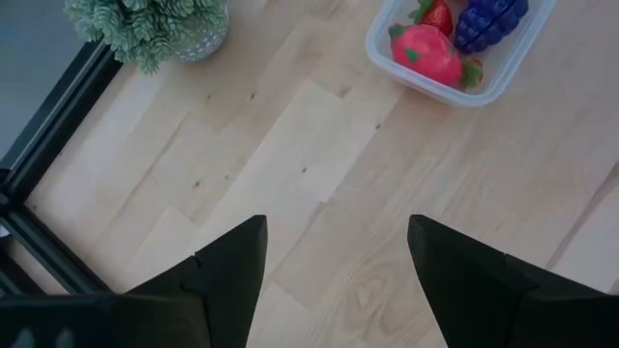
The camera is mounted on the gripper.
- the produce located at (488, 19) lateral offset: Right by 14 centimeters
- the produce located at (488, 19) camera depth: 27 centimeters
